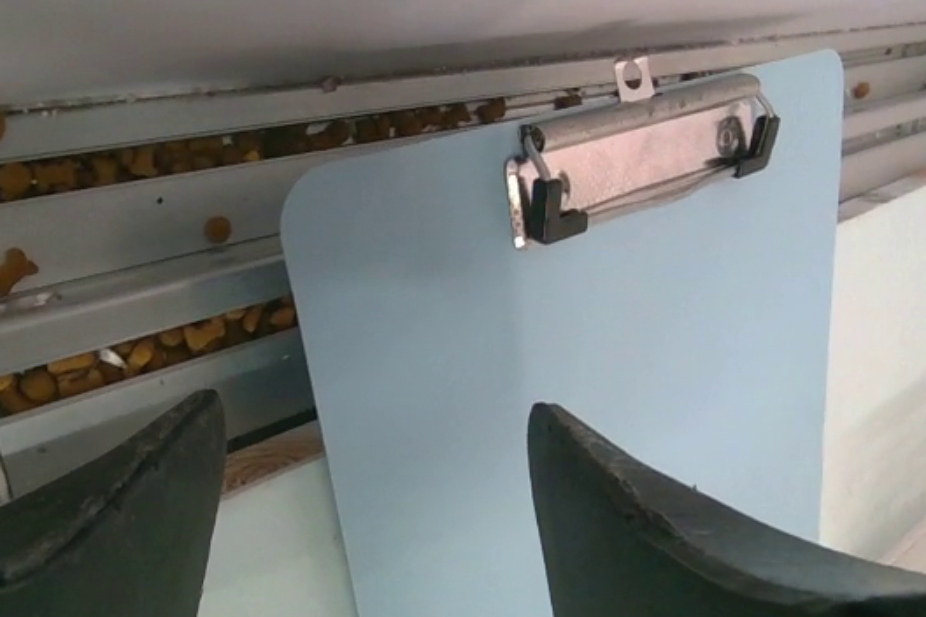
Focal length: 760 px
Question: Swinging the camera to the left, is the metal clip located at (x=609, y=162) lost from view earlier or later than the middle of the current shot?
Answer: earlier

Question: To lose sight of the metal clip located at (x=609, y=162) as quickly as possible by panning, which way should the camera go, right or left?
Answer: left

